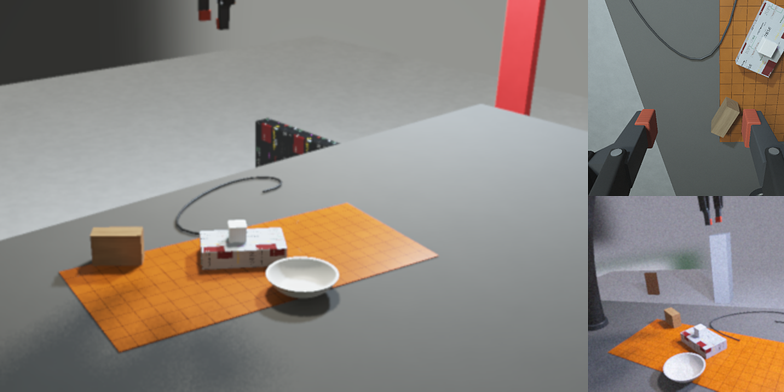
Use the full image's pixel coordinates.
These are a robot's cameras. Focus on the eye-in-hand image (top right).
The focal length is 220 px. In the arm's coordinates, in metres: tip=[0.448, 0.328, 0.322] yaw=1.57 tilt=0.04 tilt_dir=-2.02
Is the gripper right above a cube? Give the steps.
Cube: pixel (766, 47)
Spot straight below the gripper: (711, 33)
Offset right in the picture ~ 0.102 m
Offset up in the picture ~ -0.013 m
Picture right, in the arm's axes = (cos(yaw), sin(yaw)) = (cos(1.57), sin(1.57)) = (0.001, 1.000)
Picture up, in the arm's axes = (-sin(yaw), cos(yaw)) = (-1.000, 0.001)
Move = offset right * picture right + offset up * picture up = 0.102 * (0.001, 1.000) + (-0.013) * (-1.000, 0.001) = (0.013, 0.102) m
Goal = tip + move = (0.448, 0.328) + (0.013, 0.102) = (0.461, 0.430) m
Length of the move = sqrt(0.013**2 + 0.102**2) = 0.103 m
Lined up (within 0.02 m)? 0.103 >= 0.02, so no
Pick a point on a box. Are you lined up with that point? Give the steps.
Box: pixel (770, 29)
Spot straight below the gripper: (711, 33)
Offset right in the picture ~ 0.110 m
Offset up in the picture ~ 0.014 m
Picture right, in the arm's axes = (cos(yaw), sin(yaw)) = (cos(1.57), sin(1.57)) = (0.001, 1.000)
Picture up, in the arm's axes = (-sin(yaw), cos(yaw)) = (-1.000, 0.001)
Move = offset right * picture right + offset up * picture up = 0.110 * (0.001, 1.000) + 0.014 * (-1.000, 0.001) = (-0.014, 0.110) m
Goal = tip + move = (0.448, 0.328) + (-0.014, 0.110) = (0.434, 0.438) m
Length of the move = sqrt((-0.014)**2 + 0.110**2) = 0.111 m
Lined up (within 0.02 m)? 0.111 >= 0.02, so no
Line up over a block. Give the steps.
Block: pixel (725, 117)
Spot straight below the gripper: (711, 33)
Offset right in the picture ~ 0.032 m
Offset up in the picture ~ -0.164 m
Picture right, in the arm's axes = (cos(yaw), sin(yaw)) = (cos(1.57), sin(1.57)) = (0.001, 1.000)
Picture up, in the arm's axes = (-sin(yaw), cos(yaw)) = (-1.000, 0.001)
Move = offset right * picture right + offset up * picture up = 0.032 * (0.001, 1.000) + (-0.164) * (-1.000, 0.001) = (0.164, 0.032) m
Goal = tip + move = (0.448, 0.328) + (0.164, 0.032) = (0.612, 0.360) m
Length of the move = sqrt(0.164**2 + 0.032**2) = 0.167 m
Already lined up (within 0.02 m)? 0.167 >= 0.02, so no
